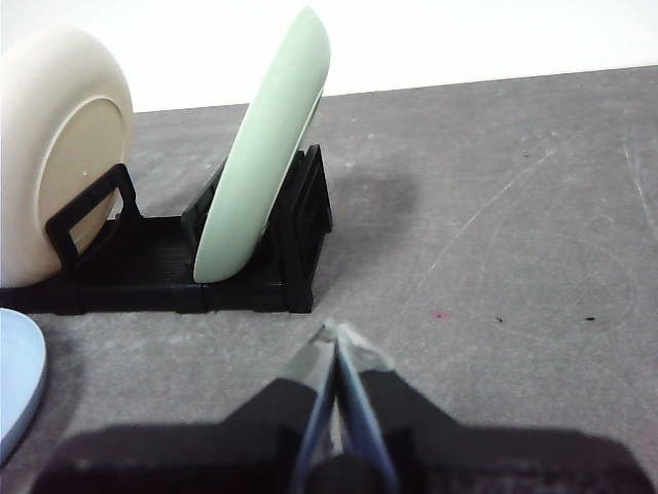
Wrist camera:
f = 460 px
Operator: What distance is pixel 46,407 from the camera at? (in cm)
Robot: 28.4
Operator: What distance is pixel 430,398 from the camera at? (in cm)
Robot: 25.3
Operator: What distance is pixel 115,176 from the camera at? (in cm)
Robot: 39.3
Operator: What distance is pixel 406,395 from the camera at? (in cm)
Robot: 9.0
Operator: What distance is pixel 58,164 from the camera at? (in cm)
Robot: 31.2
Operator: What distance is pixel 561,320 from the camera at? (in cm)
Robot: 28.6
